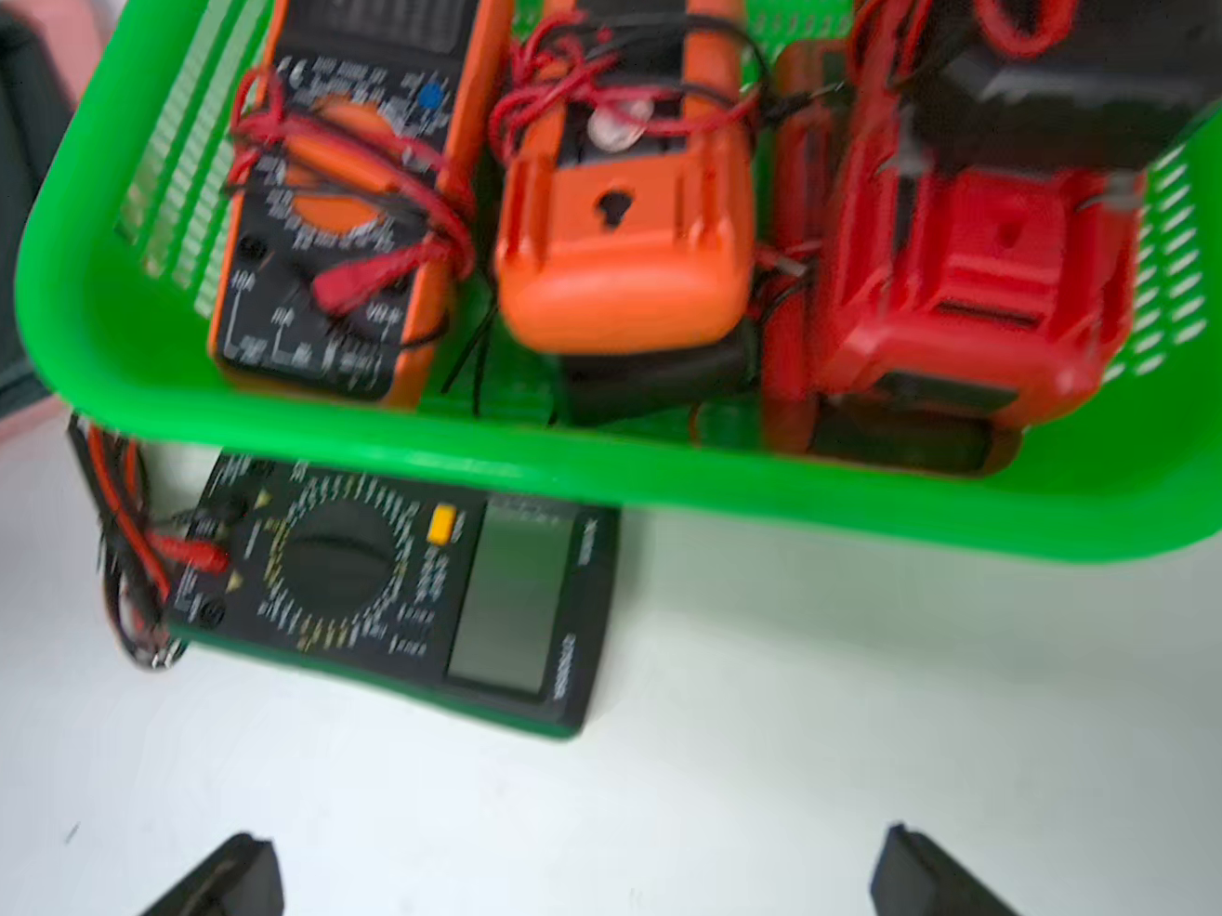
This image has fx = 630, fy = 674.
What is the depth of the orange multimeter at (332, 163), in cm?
21.5
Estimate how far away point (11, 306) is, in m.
0.30
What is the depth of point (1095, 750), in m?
0.22
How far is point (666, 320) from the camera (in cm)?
19.8
